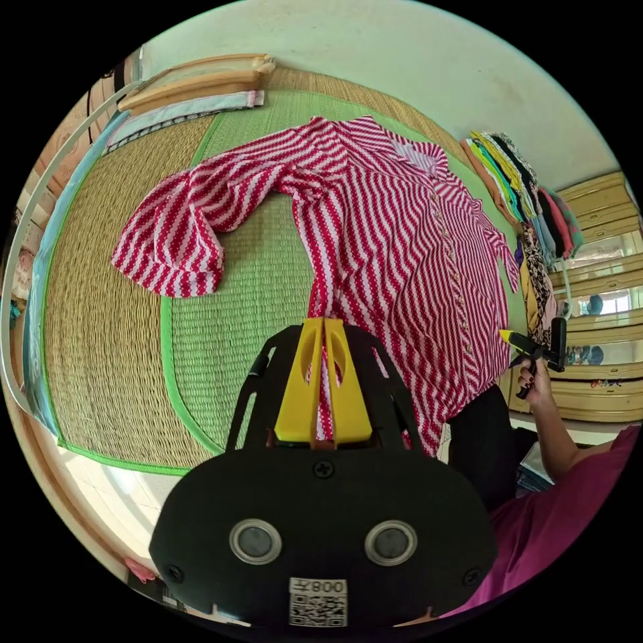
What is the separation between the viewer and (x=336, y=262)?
20.0 cm

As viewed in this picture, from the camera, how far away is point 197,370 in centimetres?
14.9

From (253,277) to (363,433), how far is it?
0.168 metres

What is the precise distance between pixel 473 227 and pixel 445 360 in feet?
1.176

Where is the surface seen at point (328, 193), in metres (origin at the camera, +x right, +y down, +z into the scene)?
(0.004, -0.173, 0.209)

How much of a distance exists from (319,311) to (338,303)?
0.024 m

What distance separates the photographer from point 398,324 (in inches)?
8.89

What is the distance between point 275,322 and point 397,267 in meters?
0.171

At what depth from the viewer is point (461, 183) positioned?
34.7 centimetres

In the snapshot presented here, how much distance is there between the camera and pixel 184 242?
14.4cm

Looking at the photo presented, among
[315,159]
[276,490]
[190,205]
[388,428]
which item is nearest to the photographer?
[276,490]

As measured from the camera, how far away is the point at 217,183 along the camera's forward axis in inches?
6.14

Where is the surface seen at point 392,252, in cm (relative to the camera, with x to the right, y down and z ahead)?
(9.2, -10.0, 23.5)

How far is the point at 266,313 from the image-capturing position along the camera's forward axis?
17.8 centimetres

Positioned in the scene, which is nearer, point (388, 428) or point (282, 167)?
point (388, 428)

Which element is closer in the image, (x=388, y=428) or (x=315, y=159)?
(x=388, y=428)

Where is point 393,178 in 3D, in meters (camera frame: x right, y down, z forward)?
(0.119, -0.258, 0.255)

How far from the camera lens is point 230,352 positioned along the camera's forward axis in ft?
0.532

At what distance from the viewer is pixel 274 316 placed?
0.180 metres

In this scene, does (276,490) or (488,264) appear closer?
(276,490)

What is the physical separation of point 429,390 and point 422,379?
2.3 centimetres

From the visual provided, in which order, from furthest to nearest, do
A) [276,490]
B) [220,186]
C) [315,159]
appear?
[315,159]
[220,186]
[276,490]

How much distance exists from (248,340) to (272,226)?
0.127 meters
